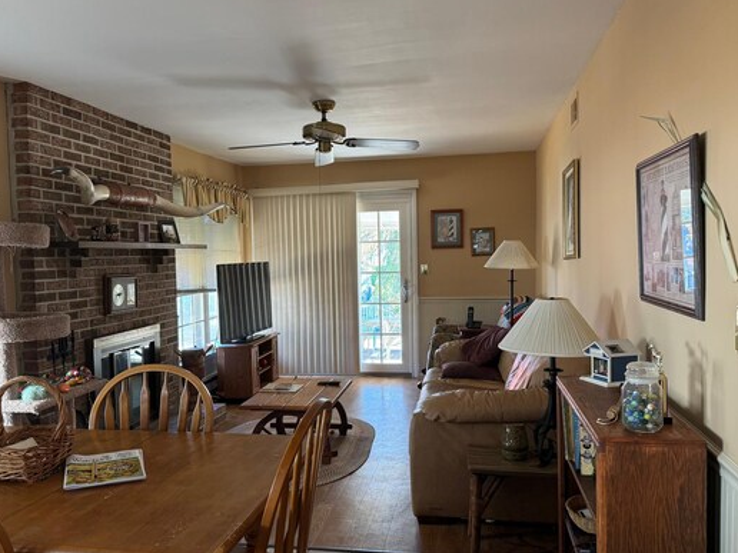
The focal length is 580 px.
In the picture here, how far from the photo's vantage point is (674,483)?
1.51 meters

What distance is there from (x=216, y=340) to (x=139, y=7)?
4.10 m

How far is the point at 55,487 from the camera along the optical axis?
1.59 meters

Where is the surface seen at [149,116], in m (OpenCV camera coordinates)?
(-1.64, -1.19, 4.27)

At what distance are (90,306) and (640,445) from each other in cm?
357

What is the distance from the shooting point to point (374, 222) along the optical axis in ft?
21.3

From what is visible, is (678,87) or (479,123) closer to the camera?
(678,87)

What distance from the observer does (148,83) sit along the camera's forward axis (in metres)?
3.47

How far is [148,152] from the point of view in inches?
184

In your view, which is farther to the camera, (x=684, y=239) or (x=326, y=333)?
(x=326, y=333)

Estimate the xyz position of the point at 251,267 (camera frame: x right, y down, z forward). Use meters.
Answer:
(-1.19, -0.09, 5.80)

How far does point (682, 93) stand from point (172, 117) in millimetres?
3536

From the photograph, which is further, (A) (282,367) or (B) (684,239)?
(A) (282,367)

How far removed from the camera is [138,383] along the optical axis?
448 cm

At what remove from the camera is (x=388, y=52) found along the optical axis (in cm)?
305

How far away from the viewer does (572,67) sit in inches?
133

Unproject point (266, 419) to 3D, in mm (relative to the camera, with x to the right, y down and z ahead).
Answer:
(-730, 1020, 4087)

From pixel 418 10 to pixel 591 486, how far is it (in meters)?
2.04

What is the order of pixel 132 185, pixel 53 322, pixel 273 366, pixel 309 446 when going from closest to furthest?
pixel 309 446, pixel 53 322, pixel 132 185, pixel 273 366

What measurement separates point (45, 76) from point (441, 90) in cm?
239

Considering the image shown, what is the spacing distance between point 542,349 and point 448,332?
3614 mm

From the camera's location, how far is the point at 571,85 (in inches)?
146

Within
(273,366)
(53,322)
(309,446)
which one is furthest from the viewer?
(273,366)
